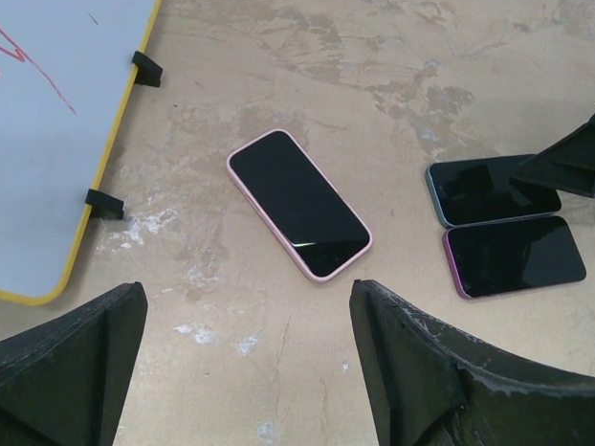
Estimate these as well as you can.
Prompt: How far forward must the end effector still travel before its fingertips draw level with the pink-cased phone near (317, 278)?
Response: 0.126 metres.

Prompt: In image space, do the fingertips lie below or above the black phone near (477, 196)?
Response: Below.

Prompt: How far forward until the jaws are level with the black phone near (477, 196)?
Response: 0.221 metres.

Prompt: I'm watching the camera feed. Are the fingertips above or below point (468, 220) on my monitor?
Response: Below.

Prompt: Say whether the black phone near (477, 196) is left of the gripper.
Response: No.

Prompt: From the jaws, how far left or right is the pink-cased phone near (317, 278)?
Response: Right by 0.048 metres.

